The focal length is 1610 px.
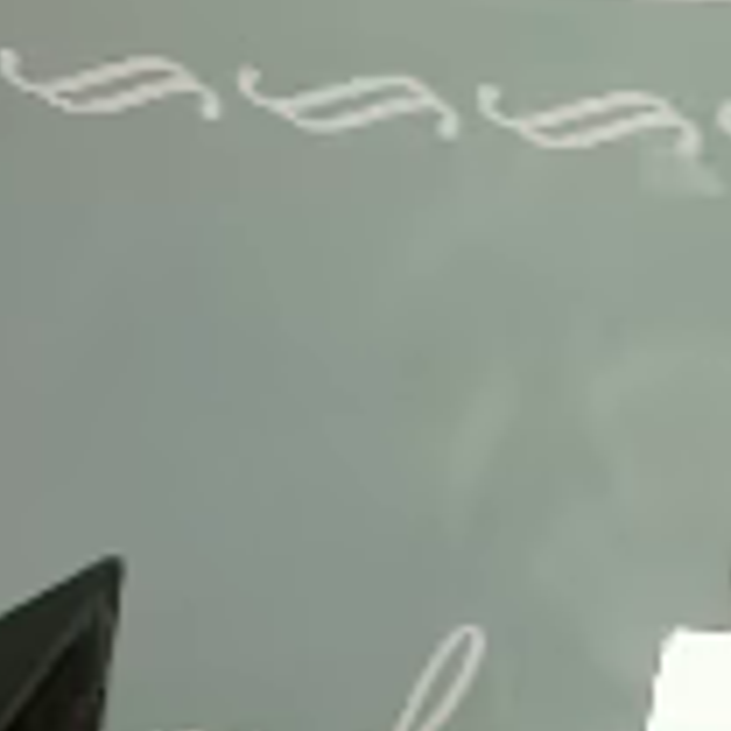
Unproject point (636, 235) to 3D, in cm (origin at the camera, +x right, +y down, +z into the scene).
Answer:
(4.4, -2.1, 25.8)

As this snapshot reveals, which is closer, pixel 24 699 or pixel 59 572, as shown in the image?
pixel 24 699

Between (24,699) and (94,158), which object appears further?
(94,158)

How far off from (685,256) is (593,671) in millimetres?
81

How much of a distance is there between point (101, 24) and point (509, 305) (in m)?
0.079

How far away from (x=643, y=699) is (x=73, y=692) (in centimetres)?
14.6

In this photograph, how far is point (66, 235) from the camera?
0.264 m

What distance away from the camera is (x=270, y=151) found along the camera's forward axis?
256mm

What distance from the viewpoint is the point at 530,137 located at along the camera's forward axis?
25.3 centimetres

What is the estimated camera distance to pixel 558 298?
0.865 ft

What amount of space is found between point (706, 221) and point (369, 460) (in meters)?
0.070

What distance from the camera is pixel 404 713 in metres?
0.299

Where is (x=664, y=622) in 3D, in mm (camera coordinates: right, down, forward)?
(53, 46, 288)

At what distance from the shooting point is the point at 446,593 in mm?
288

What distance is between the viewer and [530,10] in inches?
9.62

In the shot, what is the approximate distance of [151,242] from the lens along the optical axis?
263 millimetres

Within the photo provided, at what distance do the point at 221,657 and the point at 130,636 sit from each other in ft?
0.056

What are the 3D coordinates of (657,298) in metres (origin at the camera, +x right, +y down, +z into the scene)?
(0.048, -0.011, 0.262)

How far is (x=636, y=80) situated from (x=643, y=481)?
71mm

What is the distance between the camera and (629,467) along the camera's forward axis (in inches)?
10.85
